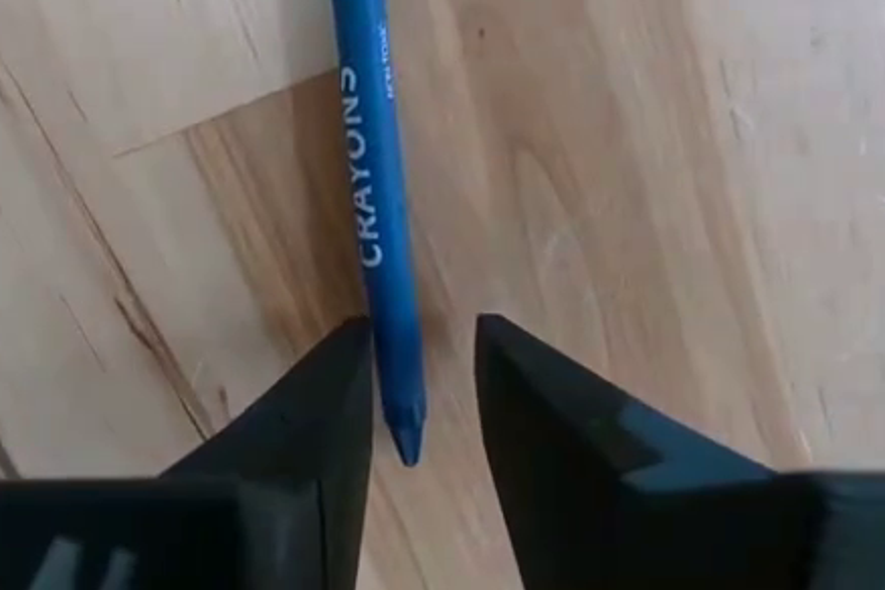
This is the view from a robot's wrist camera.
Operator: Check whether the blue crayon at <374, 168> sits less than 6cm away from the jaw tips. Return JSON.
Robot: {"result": true}
